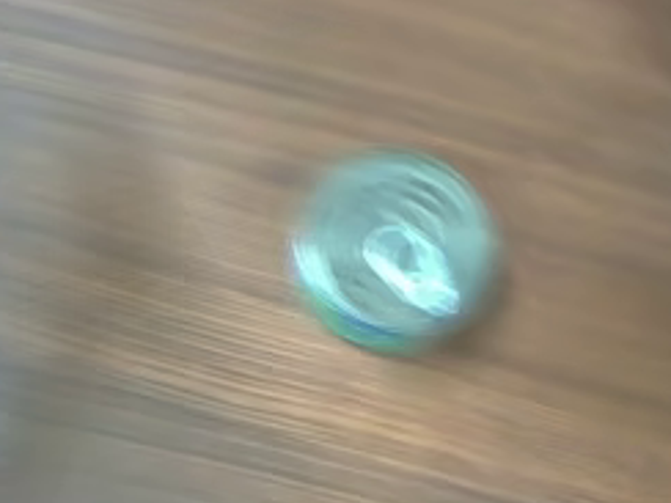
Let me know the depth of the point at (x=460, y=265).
Along the camera's viewing axis, the point at (x=460, y=265) is 347 mm out.
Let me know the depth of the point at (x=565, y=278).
Along the camera's viewing axis, the point at (x=565, y=278) is 388 mm out.
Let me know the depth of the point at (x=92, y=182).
Along the camera's viewing axis, the point at (x=92, y=182) is 375 mm out.
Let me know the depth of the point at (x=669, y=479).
Along the camera's viewing axis, the point at (x=669, y=479) is 361 mm out.
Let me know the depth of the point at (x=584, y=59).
Along the camera's viewing axis, the point at (x=584, y=59) is 432 mm out.
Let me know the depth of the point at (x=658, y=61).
Along the camera's viewing axis, the point at (x=658, y=61) is 438 mm out.
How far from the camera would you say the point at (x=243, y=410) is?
Relative to the camera, the point at (x=243, y=410) sits at a depth of 348 mm.
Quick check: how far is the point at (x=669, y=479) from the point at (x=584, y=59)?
The direct distance between the point at (x=669, y=479) and the point at (x=584, y=59) works out to 201 mm.
